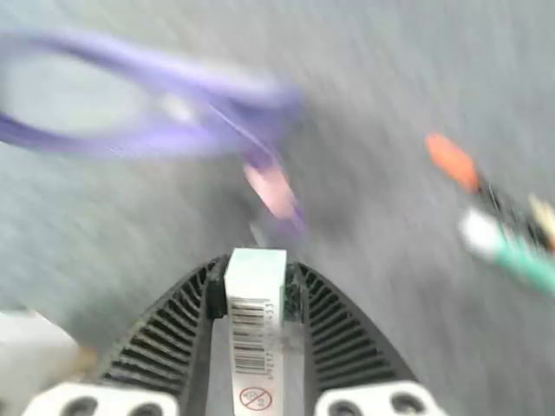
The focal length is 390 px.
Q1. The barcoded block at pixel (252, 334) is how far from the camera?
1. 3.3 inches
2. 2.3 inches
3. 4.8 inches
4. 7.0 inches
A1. 3

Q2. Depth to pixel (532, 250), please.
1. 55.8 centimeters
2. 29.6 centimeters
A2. 2

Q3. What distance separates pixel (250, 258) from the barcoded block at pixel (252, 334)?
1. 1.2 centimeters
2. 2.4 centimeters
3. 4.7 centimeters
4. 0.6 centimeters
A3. 2

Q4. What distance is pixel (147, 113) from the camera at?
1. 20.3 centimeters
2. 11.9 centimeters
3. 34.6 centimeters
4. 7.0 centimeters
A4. 3

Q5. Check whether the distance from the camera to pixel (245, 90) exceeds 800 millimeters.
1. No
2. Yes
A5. 1

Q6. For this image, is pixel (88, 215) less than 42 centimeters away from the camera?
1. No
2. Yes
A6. 2

